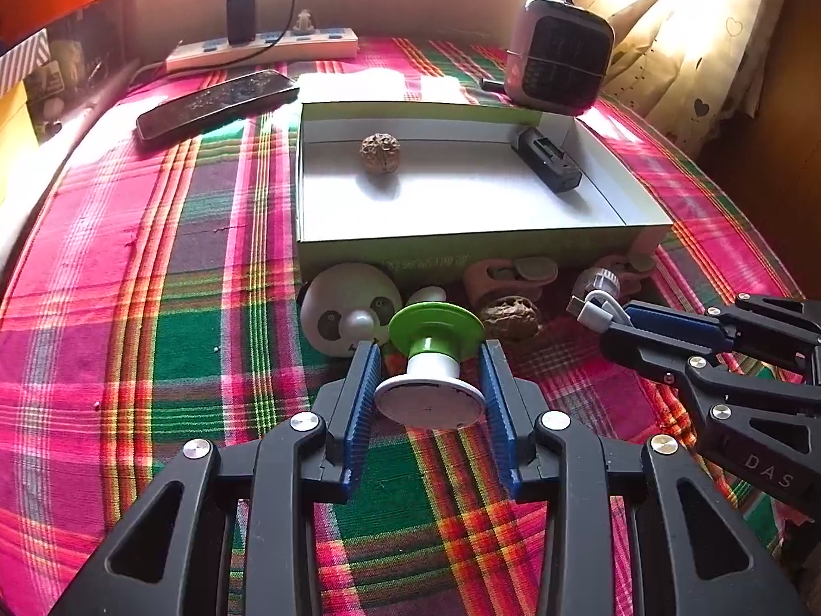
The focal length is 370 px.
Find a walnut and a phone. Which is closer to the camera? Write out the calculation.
Walnut: at (379, 152), depth ≈ 23.4 cm
Phone: at (207, 109), depth ≈ 26.3 cm
Compare the depths: 23.4 < 26.3
Closer to the camera: walnut
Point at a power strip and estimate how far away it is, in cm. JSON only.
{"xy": [330, 42], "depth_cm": 39.3}
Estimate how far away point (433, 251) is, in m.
0.170
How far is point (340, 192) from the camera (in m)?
0.228
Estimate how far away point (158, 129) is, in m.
0.237
